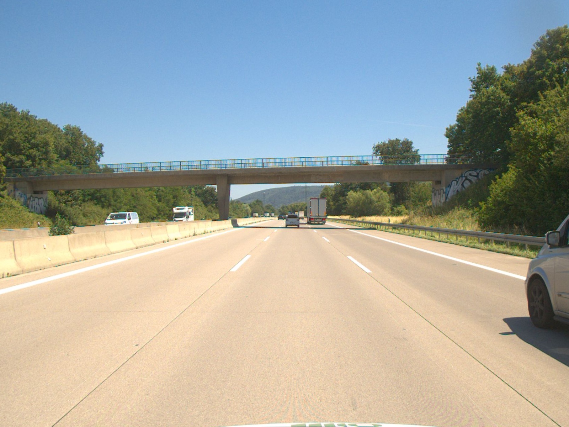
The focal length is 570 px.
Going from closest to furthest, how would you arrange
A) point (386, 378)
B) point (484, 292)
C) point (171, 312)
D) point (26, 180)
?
point (386, 378), point (171, 312), point (484, 292), point (26, 180)

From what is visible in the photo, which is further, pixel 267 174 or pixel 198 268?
pixel 267 174

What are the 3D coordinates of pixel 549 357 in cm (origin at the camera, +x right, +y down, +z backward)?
(289, 149, -615)

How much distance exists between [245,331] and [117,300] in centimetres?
357

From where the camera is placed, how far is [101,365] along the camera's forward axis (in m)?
5.85

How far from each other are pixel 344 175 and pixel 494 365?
193 feet

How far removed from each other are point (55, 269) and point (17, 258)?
1.20m

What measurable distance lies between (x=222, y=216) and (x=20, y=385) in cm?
6157

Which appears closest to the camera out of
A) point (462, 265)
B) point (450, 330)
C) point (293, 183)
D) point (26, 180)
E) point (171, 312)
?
point (450, 330)

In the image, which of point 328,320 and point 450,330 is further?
point 328,320

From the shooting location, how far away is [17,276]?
1409cm

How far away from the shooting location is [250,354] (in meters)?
6.29

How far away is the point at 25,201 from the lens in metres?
72.0

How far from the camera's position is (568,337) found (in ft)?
23.6

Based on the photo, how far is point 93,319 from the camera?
8.38 metres

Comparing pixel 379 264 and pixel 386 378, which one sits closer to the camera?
pixel 386 378

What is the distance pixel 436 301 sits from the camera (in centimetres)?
1023

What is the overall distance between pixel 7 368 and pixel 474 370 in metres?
4.66

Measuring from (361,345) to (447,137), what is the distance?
71.5 meters

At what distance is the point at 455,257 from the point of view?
68.2ft

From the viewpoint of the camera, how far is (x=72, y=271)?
609 inches

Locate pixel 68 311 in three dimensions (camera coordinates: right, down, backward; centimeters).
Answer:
(-336, 146, -908)

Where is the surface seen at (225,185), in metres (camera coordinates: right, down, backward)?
(-6.78, -3.12, -66.94)
